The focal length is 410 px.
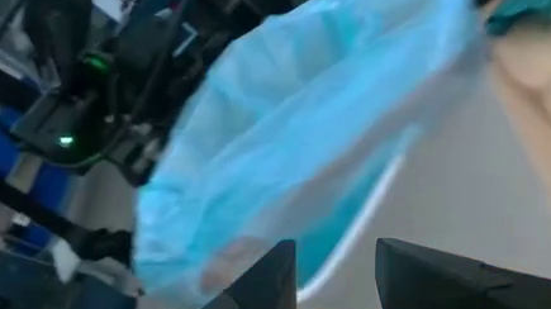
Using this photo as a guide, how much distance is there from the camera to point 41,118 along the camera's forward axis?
405 mm

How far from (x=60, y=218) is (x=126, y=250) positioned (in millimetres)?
148

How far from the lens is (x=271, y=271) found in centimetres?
8.3

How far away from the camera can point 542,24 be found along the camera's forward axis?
0.50 meters

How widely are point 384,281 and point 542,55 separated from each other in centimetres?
50.2

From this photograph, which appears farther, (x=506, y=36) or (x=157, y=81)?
(x=506, y=36)

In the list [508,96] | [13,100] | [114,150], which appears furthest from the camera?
[13,100]

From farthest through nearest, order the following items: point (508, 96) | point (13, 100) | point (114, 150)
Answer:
point (13, 100), point (508, 96), point (114, 150)

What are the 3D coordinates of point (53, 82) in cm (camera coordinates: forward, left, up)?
(40.7, 21.2, 6.8)

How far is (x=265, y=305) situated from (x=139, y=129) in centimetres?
36.2

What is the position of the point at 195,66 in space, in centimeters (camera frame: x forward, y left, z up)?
(42.9, 8.0, 8.9)

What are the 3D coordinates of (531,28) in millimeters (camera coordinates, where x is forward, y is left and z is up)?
(511, -323, 159)

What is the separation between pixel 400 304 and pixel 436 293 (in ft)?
0.04

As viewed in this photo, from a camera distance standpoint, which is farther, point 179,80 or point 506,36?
point 506,36

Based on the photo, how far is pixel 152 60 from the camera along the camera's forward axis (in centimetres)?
40.6

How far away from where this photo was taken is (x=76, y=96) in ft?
1.35

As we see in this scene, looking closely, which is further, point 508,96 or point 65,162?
point 508,96

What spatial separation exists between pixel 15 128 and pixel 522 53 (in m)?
0.57

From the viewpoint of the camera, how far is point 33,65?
16.32 inches

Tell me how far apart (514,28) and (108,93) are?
50.0cm

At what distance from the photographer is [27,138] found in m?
0.40

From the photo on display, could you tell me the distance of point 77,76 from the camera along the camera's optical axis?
41.1 centimetres

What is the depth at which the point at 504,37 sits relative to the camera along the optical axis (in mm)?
533
